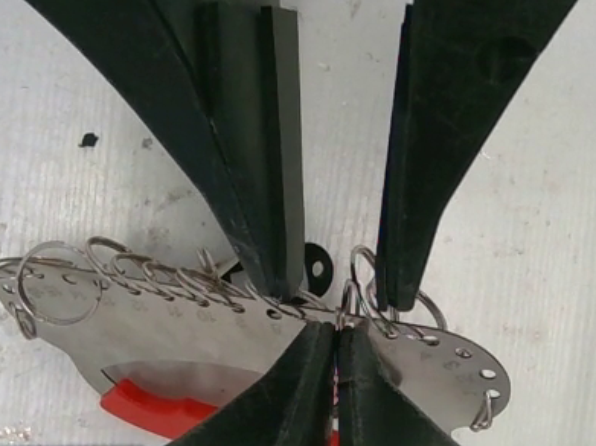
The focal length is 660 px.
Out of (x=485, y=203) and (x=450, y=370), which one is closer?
(x=450, y=370)

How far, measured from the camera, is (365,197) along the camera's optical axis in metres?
0.251

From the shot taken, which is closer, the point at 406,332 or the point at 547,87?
the point at 406,332

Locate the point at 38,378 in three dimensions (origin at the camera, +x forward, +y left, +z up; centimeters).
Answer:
(23.3, 8.8, -5.4)

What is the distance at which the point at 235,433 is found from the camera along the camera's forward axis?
3.32 inches

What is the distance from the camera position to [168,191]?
0.786ft

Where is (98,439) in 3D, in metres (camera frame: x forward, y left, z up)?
(0.236, 0.070, -0.077)

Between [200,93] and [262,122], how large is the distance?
0.084ft

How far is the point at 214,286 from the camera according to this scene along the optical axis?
0.179 m

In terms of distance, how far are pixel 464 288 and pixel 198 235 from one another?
10.5 centimetres

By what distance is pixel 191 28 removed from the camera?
3.78 inches

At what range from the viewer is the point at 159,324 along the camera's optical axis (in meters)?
0.187

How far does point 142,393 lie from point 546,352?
16.2cm

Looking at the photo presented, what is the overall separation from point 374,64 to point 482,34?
0.173 m

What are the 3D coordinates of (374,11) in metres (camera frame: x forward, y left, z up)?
(0.251, -0.029, 0.079)

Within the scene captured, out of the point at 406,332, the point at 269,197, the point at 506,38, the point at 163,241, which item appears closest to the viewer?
the point at 506,38

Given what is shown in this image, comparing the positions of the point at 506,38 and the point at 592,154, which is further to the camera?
the point at 592,154

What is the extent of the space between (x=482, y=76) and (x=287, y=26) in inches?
2.49

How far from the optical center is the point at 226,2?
10.6cm

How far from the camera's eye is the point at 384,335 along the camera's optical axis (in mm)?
156

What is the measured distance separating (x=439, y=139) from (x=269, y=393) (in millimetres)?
47

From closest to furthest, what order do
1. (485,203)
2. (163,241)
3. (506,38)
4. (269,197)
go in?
1. (506,38)
2. (269,197)
3. (163,241)
4. (485,203)

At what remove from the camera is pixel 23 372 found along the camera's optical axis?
23.2cm
